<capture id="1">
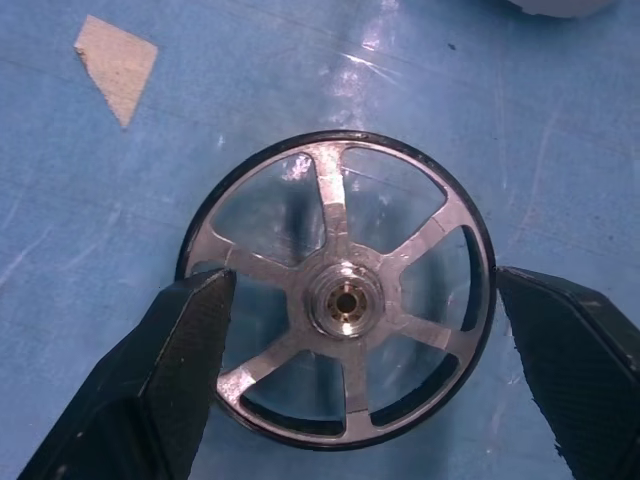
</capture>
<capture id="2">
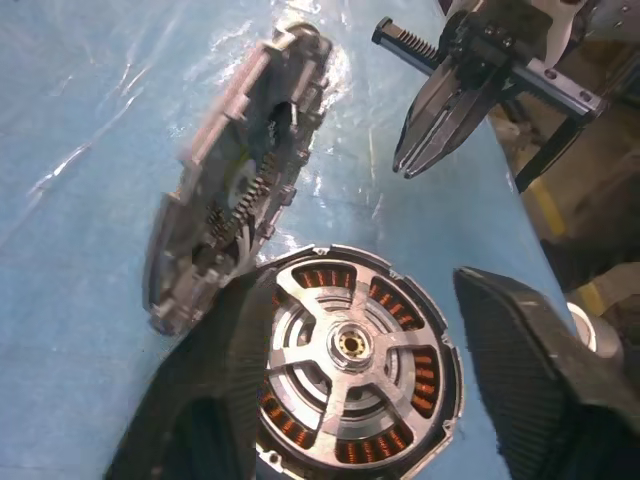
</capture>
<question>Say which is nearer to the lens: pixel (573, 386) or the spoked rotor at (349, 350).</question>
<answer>pixel (573, 386)</answer>
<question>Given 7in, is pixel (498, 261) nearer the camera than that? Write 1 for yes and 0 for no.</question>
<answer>0</answer>
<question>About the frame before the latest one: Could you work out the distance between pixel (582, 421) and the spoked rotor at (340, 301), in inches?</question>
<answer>2.1in</answer>
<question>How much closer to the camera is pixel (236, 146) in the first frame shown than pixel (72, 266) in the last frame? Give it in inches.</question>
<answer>1.7in</answer>
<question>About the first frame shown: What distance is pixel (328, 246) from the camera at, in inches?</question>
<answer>3.8in</answer>
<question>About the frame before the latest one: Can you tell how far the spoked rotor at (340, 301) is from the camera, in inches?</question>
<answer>3.7in</answer>
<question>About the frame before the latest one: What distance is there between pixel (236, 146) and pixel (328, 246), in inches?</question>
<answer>2.3in</answer>
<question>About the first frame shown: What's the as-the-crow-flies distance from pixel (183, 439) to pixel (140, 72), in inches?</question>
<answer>4.6in</answer>
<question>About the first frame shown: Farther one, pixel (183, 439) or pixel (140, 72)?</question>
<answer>pixel (140, 72)</answer>
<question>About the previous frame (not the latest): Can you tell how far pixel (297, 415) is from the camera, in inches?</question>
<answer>4.8in</answer>
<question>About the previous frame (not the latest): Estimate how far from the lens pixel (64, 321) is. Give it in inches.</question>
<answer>4.9in</answer>
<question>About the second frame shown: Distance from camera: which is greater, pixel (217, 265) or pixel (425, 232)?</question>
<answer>pixel (425, 232)</answer>
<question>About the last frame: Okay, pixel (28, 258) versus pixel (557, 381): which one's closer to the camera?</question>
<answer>pixel (557, 381)</answer>
